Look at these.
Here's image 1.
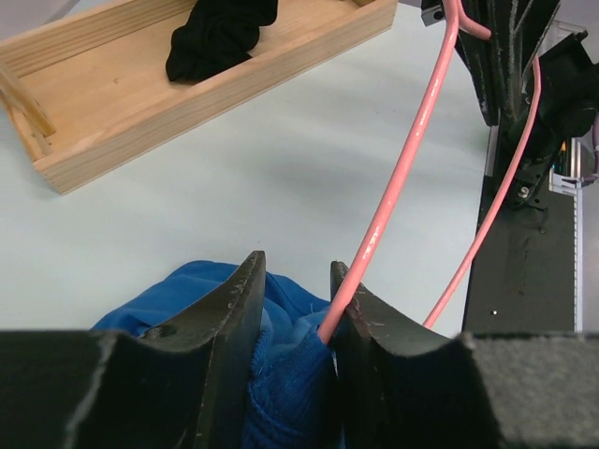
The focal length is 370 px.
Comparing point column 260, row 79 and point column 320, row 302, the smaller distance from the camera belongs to point column 320, row 302.
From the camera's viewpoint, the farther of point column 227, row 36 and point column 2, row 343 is point column 227, row 36.
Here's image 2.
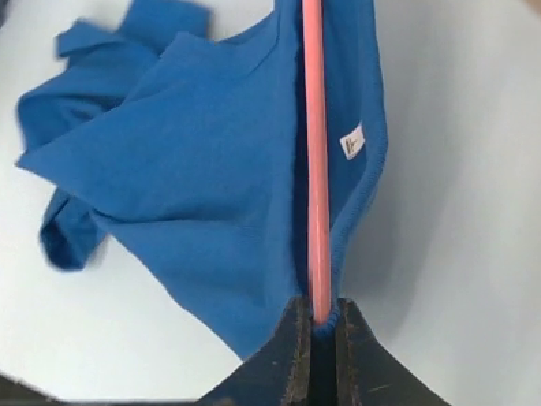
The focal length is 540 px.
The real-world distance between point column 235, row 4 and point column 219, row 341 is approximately 0.260 meters.
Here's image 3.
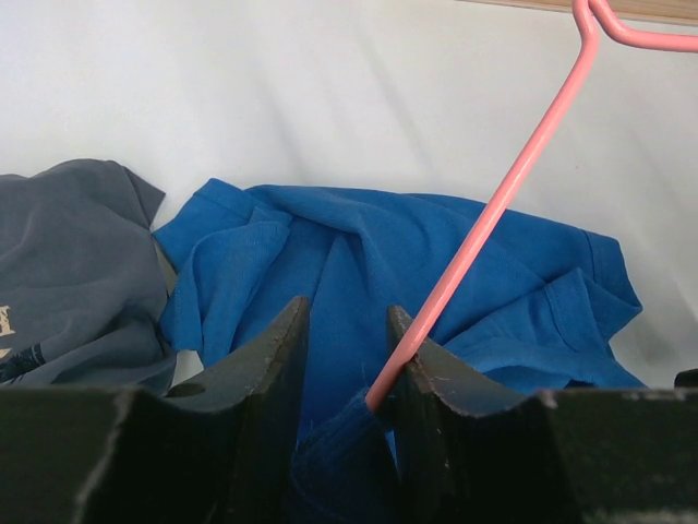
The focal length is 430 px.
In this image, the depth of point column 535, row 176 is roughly 0.325 meters.
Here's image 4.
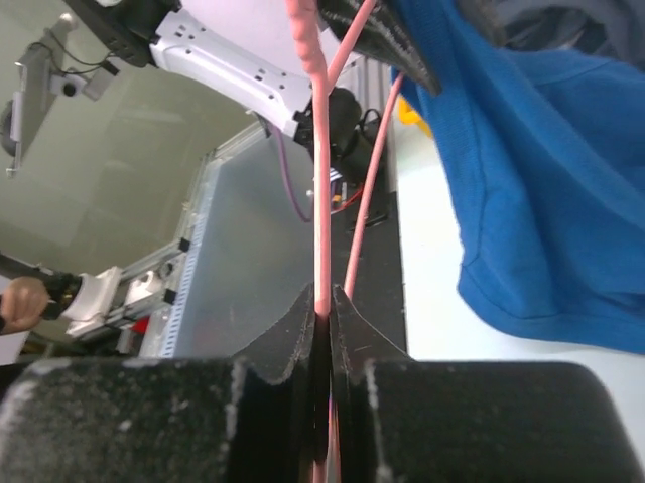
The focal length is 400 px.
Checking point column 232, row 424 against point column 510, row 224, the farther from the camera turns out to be point column 510, row 224.
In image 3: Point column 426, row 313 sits 0.106 meters from the camera.
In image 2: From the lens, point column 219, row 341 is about 0.397 meters away.
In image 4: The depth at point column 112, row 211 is 1.600 meters.
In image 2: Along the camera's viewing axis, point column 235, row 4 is 0.435 meters out.
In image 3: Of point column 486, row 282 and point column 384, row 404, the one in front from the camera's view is point column 384, row 404.
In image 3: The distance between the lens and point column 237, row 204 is 0.315 meters.
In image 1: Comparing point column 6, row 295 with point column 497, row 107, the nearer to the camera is point column 497, row 107.
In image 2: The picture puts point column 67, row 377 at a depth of 0.439 meters.
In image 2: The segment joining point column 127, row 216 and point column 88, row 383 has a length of 0.152 meters.
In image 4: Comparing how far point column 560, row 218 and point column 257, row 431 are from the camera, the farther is point column 560, row 218.
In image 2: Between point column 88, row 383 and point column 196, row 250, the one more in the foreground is point column 196, row 250.
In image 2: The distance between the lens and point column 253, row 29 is 0.403 meters.
